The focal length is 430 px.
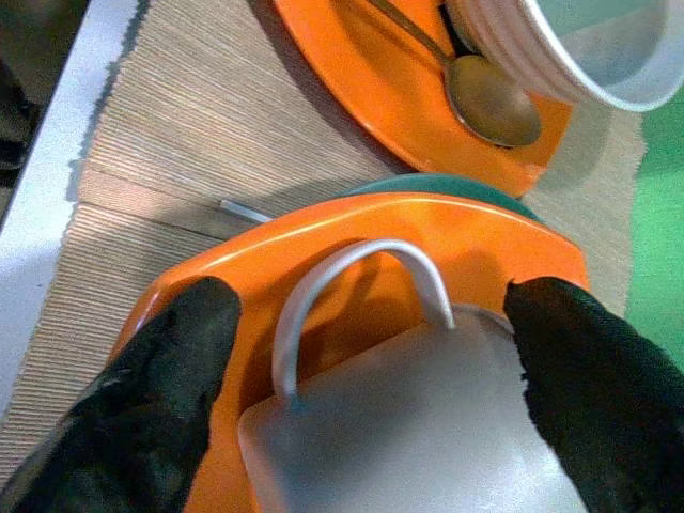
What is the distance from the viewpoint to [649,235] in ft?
0.97

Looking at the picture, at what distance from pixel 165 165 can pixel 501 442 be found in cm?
12.3

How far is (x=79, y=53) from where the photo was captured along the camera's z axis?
127 mm

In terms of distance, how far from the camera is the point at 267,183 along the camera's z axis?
0.504ft

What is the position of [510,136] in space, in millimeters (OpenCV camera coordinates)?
(82, -57, 205)

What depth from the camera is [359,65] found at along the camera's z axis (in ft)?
0.55

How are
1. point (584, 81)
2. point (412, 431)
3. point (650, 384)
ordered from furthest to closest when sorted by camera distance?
point (584, 81), point (412, 431), point (650, 384)

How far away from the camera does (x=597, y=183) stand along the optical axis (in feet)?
0.87

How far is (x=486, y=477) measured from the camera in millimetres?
95

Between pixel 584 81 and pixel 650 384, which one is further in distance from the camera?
pixel 584 81

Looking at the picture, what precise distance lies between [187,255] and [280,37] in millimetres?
85

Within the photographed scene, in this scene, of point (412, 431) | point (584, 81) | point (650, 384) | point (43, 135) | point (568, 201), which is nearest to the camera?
point (650, 384)

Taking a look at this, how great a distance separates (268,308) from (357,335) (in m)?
0.04

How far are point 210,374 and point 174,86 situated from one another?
0.10 metres

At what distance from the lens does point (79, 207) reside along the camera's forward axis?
12.6 cm

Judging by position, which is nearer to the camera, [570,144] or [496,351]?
[496,351]

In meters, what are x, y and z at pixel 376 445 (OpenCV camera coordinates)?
(0.009, 0.043, 0.099)

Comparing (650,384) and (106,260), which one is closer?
(650,384)

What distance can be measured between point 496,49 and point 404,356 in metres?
0.14

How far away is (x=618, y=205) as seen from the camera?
27.9cm

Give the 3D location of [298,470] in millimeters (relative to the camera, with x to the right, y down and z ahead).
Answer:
(-9, 49, 98)

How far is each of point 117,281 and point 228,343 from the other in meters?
0.06

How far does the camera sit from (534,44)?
0.15m
